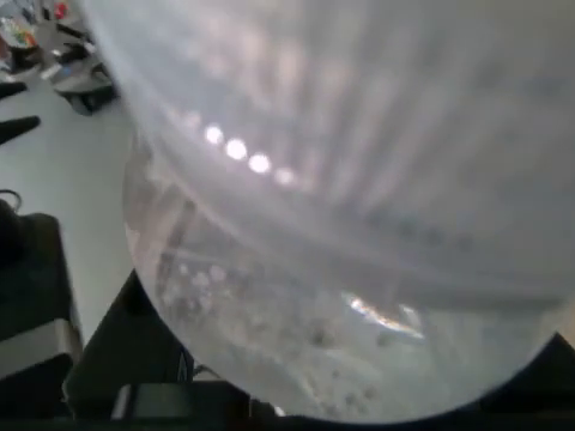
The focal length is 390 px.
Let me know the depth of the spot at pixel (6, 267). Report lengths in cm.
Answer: 50.5
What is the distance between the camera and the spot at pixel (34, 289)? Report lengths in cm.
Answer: 48.5
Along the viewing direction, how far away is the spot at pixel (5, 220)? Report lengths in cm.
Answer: 48.5
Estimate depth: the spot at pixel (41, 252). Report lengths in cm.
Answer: 52.5
